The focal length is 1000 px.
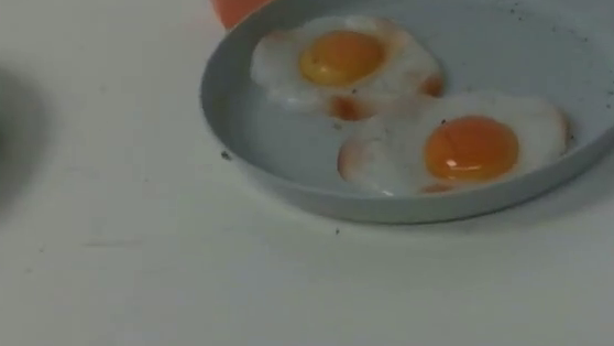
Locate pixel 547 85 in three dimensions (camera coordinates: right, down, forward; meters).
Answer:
(0.100, -0.037, 0.416)

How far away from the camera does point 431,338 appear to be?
1.050 feet

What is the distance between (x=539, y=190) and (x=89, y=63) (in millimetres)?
245

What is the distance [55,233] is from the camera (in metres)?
0.400

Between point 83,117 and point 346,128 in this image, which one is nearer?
point 346,128

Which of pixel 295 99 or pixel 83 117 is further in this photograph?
pixel 83 117

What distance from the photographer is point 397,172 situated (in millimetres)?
380

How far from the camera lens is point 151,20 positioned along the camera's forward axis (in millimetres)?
528

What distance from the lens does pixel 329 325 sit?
0.334m

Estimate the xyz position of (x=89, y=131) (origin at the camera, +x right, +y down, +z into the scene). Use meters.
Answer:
(-0.095, -0.017, 0.456)

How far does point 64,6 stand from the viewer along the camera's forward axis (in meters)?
0.558

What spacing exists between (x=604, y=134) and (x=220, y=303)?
150mm

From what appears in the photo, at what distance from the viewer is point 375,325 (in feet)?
1.083

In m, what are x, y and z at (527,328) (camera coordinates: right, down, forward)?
(0.071, 0.050, 0.316)

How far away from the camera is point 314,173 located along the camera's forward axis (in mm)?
397

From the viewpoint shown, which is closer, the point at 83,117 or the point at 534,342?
the point at 534,342

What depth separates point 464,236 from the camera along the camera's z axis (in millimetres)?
356

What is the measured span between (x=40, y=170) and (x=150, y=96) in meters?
0.062

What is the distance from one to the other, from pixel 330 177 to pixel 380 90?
5.3 centimetres

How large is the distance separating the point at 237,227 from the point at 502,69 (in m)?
0.137

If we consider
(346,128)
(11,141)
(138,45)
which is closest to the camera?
(346,128)

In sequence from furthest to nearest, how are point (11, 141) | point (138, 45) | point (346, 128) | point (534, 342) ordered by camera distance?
1. point (138, 45)
2. point (11, 141)
3. point (346, 128)
4. point (534, 342)

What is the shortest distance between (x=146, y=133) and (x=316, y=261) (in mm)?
122
